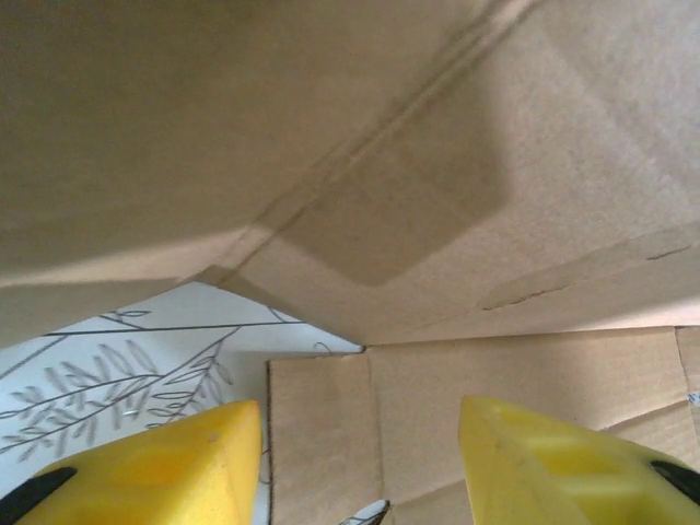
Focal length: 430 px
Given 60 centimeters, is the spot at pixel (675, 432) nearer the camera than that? Yes
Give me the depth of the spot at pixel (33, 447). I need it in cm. 8.6 centimeters
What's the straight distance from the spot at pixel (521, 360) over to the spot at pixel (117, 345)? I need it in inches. 6.3 inches
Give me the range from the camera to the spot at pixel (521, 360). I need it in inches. 7.4 inches
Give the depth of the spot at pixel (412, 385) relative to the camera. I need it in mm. 149 millimeters
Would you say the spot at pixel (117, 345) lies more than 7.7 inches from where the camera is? No
